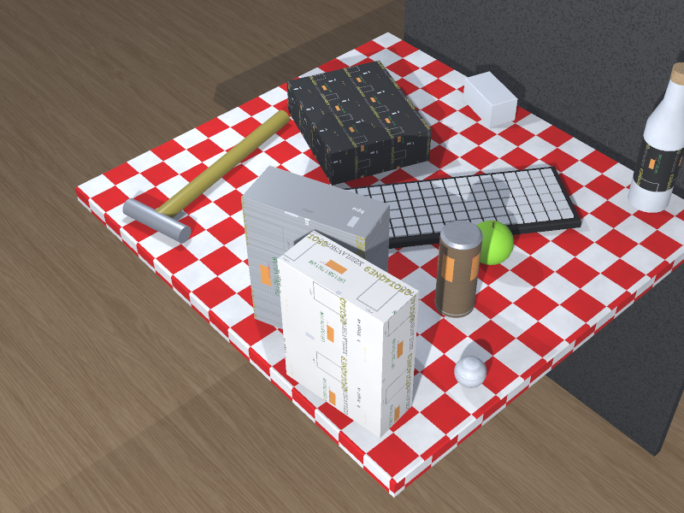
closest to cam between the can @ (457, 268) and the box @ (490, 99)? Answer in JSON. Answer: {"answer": "can"}
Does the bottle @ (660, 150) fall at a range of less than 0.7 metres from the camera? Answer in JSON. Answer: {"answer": false}
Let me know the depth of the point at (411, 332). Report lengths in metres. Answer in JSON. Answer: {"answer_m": 1.07}
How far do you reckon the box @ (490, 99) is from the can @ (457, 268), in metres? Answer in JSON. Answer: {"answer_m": 0.45}
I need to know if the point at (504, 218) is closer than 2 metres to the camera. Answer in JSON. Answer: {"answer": true}
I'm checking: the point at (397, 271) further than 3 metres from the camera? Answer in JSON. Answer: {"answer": false}
